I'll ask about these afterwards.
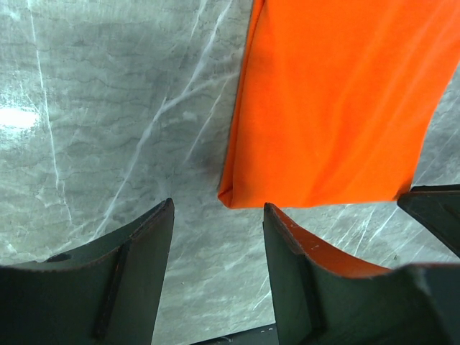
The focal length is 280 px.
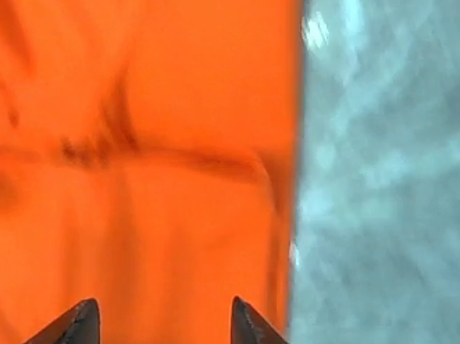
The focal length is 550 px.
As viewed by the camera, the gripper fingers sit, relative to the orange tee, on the right.
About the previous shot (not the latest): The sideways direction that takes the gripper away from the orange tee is left.
